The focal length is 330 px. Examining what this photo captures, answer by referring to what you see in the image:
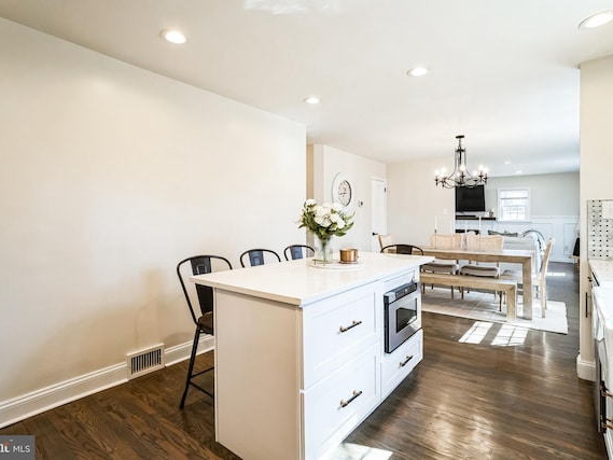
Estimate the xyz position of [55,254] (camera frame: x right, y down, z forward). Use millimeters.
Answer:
(-1670, 165, 2170)

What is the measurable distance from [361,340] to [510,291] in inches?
115

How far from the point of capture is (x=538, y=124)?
14.0ft

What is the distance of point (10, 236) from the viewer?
6.54ft

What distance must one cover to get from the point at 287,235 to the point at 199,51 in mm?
2156

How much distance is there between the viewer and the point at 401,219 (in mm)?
7299

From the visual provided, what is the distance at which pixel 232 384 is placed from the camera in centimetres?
167

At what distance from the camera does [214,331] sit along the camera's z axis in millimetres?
1758

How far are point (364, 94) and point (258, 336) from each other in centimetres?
260

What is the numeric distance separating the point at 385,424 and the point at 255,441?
802mm

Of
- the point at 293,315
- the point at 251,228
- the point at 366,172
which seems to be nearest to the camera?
the point at 293,315

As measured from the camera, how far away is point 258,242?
3.58 m

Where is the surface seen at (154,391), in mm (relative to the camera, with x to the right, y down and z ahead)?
(-1088, 1158, 2338)

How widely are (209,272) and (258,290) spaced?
1093mm

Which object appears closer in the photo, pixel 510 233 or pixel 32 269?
pixel 32 269

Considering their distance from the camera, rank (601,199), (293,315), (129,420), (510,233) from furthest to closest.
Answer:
1. (510,233)
2. (601,199)
3. (129,420)
4. (293,315)

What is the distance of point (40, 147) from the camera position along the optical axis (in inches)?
82.7

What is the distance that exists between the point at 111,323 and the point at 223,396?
1273 millimetres

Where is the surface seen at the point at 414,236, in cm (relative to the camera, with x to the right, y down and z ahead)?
(234, 14, 711)

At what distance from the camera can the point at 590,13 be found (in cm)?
193

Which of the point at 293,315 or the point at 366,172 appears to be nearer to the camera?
the point at 293,315

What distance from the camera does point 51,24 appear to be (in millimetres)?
2026

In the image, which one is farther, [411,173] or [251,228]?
[411,173]
